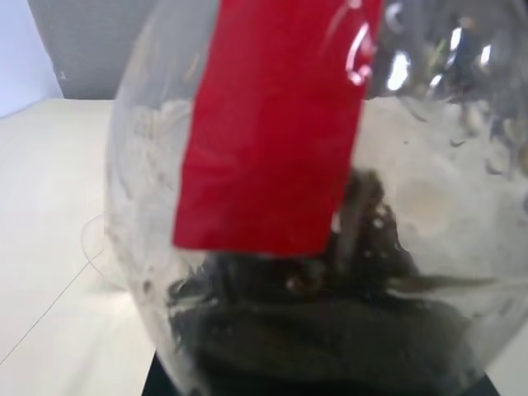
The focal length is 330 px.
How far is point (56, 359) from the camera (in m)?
0.199
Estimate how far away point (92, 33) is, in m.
0.640
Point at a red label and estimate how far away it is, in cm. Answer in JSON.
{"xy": [277, 105], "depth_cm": 11.9}
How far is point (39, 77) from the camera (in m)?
0.677
